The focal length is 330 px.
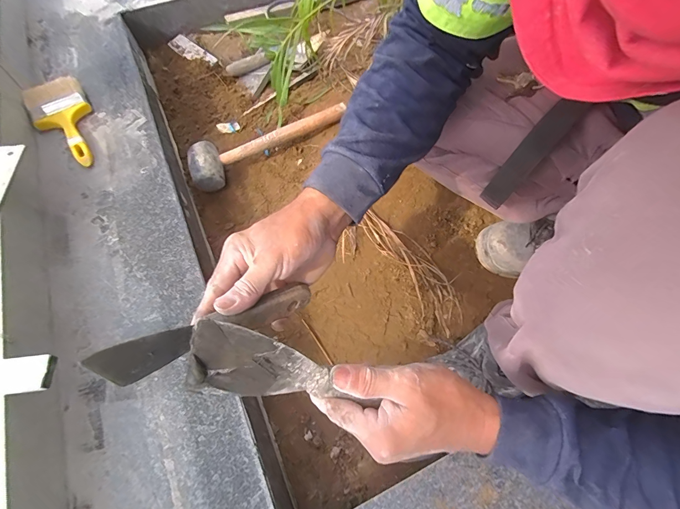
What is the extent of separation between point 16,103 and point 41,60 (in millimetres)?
187

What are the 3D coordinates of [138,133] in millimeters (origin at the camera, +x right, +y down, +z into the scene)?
(-377, -228, 621)

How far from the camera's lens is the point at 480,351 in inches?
16.64

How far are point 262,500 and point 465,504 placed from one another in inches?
8.82

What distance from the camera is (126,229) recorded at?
525 millimetres

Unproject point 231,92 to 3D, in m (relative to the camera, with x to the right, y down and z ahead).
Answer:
(-0.264, -0.394, 0.806)

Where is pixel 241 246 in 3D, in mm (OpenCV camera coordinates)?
(-85, -7, 285)

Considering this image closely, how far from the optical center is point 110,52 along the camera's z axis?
0.728 m

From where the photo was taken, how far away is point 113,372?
0.713 ft

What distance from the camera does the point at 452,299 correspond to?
22.77 inches

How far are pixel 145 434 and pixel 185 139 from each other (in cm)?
60.3

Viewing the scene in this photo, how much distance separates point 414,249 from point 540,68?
1.360 ft

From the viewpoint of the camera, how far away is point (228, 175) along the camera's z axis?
2.285 feet

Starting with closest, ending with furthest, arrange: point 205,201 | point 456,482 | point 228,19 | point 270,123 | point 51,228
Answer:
point 456,482 < point 51,228 < point 205,201 < point 270,123 < point 228,19

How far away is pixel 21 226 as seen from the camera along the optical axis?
1.519 ft

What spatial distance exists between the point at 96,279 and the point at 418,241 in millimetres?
517

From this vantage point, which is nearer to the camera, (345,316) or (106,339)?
(106,339)

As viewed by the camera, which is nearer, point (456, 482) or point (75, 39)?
point (456, 482)

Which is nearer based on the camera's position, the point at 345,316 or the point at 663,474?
the point at 663,474

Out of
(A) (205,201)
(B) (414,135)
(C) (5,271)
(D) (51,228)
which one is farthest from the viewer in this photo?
(A) (205,201)

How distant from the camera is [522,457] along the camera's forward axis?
234mm

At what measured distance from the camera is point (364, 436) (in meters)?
0.237

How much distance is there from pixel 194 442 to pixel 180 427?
26mm
